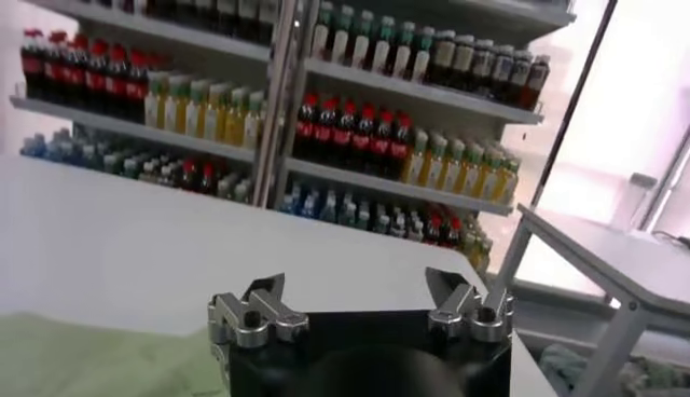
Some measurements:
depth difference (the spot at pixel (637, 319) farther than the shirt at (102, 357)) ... 0.412 m
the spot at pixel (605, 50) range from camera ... 1.705 m
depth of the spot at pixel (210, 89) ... 1.260 m
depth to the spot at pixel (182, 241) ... 0.477 m
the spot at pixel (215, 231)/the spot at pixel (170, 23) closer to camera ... The spot at pixel (215, 231)
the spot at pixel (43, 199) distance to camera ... 0.497 m
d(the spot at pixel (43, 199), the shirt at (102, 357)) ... 0.347 m
